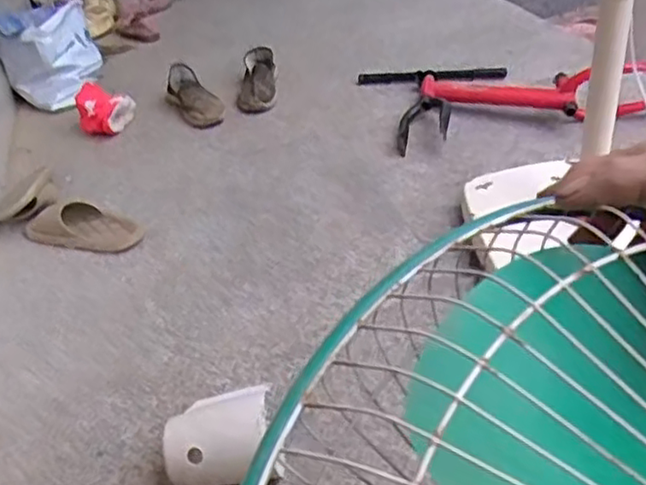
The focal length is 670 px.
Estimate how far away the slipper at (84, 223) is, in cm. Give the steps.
Edge pixels: (30, 219), (142, 238)
Actual span across the line of sight ≈ 22.1 cm
Span in pixels = √((142 − 30)² + (238 − 219)²) = 114 px
Depth = focal length × actual span / span in pixels = 670 × 22.1 / 114 = 129.9 cm
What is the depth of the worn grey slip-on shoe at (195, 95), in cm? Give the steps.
Edge pixels: (169, 67), (220, 122)
Actual span across the line of sight ≈ 18.8 cm
Span in pixels = √((220 − 169)² + (122 − 67)²) = 75 px
Depth = focal length × actual span / span in pixels = 670 × 18.8 / 75 = 167.9 cm
